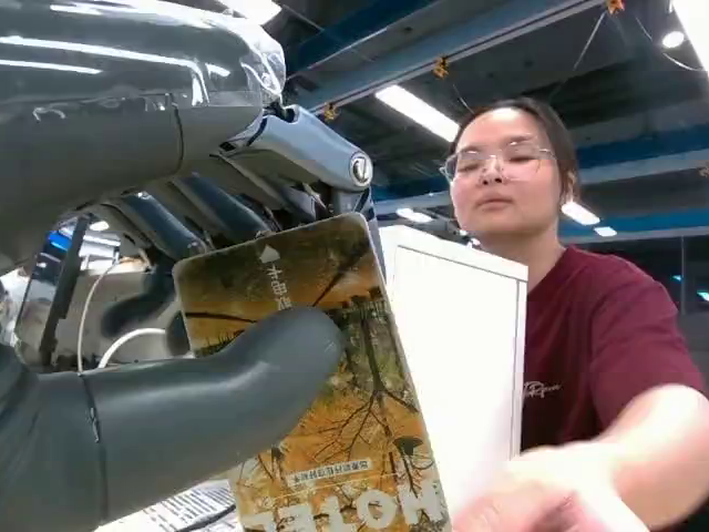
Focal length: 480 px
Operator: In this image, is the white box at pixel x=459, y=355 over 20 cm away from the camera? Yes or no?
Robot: Yes.
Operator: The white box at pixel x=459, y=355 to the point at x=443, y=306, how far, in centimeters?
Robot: Best guess: 5.3 cm.
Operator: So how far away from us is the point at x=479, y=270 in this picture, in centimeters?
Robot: Estimated at 46.0 cm.
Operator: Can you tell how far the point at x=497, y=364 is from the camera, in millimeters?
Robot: It's roughly 489 mm from the lens.
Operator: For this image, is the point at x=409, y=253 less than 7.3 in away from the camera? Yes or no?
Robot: No.
